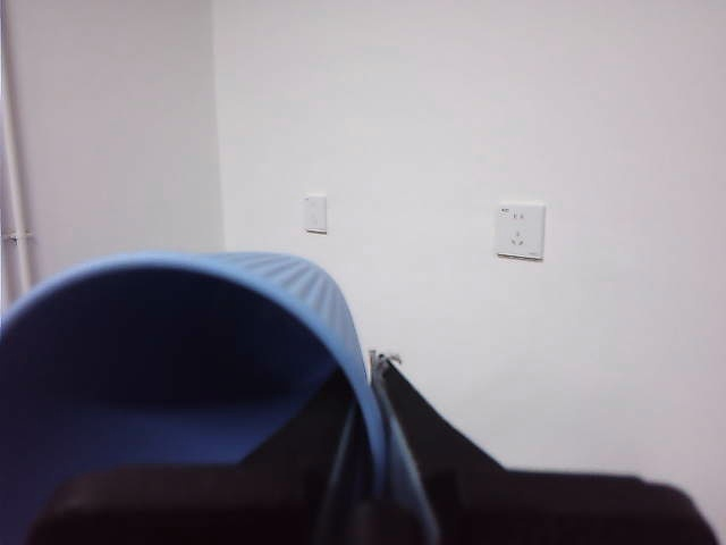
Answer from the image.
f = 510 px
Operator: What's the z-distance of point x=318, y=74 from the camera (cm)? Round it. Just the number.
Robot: 111
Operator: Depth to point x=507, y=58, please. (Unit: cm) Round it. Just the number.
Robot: 85
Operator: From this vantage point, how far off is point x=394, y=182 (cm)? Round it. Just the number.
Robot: 104
